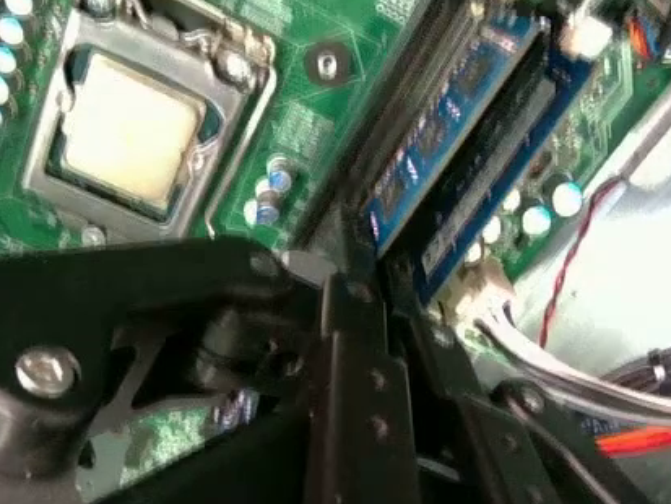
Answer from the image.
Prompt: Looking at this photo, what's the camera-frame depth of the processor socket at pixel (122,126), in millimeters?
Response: 164 millimeters.

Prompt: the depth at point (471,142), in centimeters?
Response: 16.7 centimeters.

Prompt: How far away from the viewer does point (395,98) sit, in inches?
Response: 6.6 inches.

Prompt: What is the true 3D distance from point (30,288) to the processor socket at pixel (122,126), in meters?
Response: 0.089 meters.

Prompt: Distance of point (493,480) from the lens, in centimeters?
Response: 8.9 centimeters.

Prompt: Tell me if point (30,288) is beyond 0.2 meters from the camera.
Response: No.

